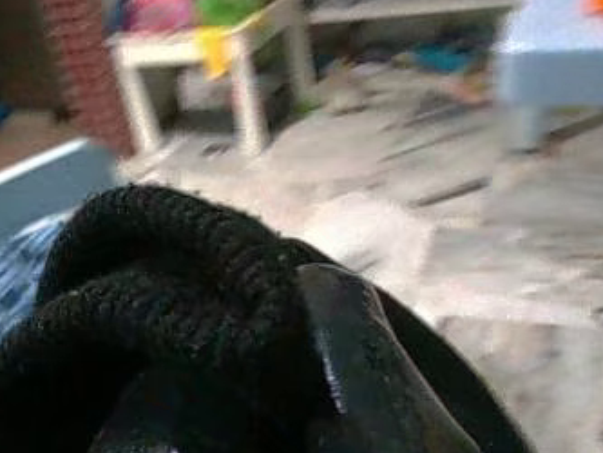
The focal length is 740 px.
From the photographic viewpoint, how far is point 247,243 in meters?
0.073

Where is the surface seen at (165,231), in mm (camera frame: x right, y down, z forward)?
(-15, 1, 78)

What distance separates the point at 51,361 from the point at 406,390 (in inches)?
1.46

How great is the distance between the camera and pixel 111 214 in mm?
82

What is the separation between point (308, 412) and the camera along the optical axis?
0.065 metres

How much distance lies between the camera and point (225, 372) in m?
0.064

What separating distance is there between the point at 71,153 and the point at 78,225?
803mm

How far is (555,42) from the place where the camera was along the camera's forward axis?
546 mm

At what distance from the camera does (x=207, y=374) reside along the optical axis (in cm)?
6.4

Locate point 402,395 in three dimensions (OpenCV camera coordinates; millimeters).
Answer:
(9, 15, 66)

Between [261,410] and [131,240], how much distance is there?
2.8cm

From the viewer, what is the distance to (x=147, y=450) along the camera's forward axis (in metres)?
0.061

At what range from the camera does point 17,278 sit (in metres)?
0.649

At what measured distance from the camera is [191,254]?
0.076 meters

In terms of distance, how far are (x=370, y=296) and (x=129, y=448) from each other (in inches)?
1.26

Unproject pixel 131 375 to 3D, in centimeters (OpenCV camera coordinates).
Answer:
(-1.8, 1.6, 7.4)
